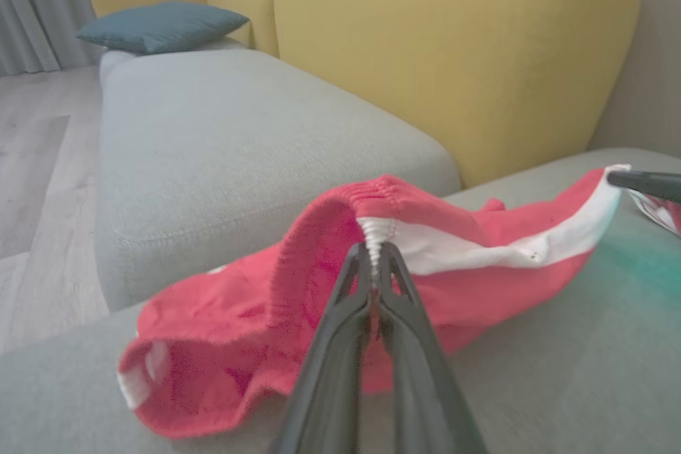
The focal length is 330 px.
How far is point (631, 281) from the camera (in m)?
0.265
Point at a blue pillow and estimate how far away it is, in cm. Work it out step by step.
Pixel: (172, 25)
Endpoints: (76, 35), (247, 19)
Size in pixels = sqrt((247 - 76)^2 + (35 - 19)^2) = 172 px
Actual size: about 65.8 cm
Depth = focal length * actual size / size in pixels = 330 * 65.8 / 172 = 126.2 cm
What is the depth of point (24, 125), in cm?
150.4
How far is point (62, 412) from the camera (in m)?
0.182
